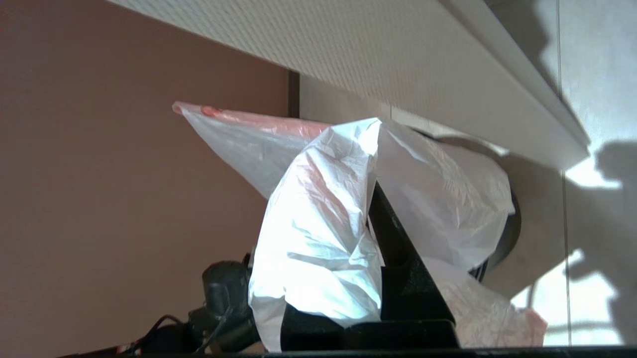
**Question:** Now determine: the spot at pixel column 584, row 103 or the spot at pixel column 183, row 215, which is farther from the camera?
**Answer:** The spot at pixel column 183, row 215

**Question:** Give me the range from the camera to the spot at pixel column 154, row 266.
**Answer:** 0.632 metres

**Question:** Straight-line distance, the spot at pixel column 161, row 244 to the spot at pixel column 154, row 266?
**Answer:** 0.043 metres

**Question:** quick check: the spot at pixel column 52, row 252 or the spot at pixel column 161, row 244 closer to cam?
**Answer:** The spot at pixel column 52, row 252

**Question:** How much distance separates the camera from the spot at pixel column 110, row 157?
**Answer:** 0.583 metres

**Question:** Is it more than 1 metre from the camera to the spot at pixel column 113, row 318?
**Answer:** No

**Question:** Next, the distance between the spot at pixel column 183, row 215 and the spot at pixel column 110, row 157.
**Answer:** 0.175 metres

